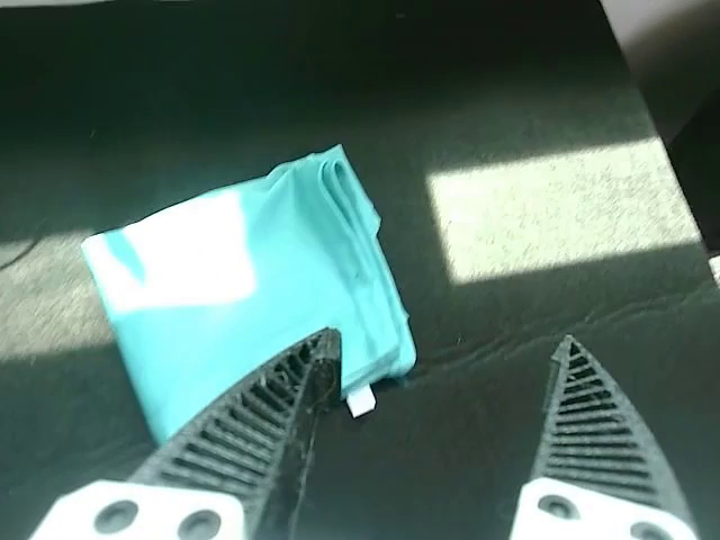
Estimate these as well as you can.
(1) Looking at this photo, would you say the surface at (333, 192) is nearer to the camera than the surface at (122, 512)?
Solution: no
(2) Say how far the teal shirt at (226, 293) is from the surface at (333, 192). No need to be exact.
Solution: 9 cm
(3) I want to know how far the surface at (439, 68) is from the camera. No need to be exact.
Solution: 41 cm
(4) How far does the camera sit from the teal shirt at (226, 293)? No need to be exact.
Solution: 31 cm
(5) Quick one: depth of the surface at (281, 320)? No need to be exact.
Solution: 31 cm
